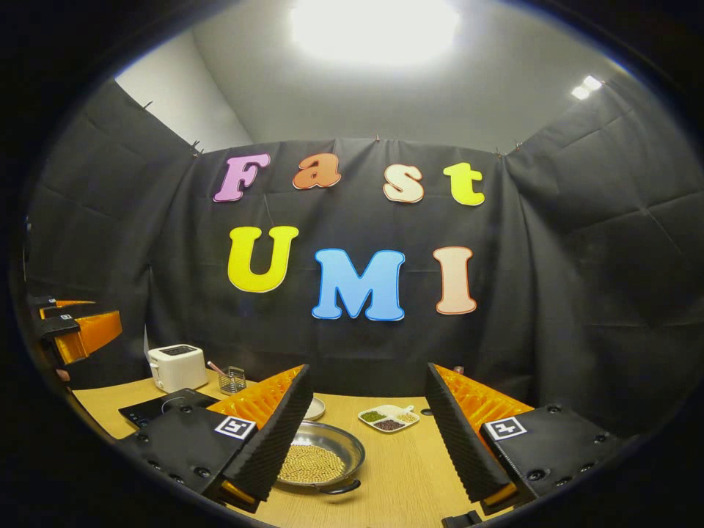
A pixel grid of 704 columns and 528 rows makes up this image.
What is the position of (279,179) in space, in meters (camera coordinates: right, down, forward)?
(-0.386, -0.498, 1.113)

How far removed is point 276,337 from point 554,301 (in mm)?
1122

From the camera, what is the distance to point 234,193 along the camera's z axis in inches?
42.45

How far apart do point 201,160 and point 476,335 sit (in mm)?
1982

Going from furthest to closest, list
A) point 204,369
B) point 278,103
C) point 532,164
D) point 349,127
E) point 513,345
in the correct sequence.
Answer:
point 349,127 > point 278,103 > point 532,164 > point 513,345 > point 204,369

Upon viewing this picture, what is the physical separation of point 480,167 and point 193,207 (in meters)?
1.604

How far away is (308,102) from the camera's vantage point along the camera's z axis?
167.3cm

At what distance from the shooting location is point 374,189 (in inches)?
41.76

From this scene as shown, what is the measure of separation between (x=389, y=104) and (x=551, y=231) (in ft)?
6.207

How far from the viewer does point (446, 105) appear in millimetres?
1573

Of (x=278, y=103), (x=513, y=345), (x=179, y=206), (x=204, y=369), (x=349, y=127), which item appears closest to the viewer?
(x=204, y=369)

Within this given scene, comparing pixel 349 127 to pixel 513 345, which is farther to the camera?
pixel 349 127

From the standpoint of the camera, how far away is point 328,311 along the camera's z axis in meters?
0.896

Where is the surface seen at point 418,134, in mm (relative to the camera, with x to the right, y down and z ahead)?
(668, -1567, 2073)

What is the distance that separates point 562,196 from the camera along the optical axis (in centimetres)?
65.7

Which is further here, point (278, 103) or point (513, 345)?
point (278, 103)

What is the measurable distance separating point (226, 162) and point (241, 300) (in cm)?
97.3

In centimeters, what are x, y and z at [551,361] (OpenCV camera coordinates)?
(73.1, 41.3, 56.1)

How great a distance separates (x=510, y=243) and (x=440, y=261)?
36.6 centimetres

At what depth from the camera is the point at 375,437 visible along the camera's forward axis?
18.79 inches

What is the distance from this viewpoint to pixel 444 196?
1.029m

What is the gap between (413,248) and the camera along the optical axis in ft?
3.132
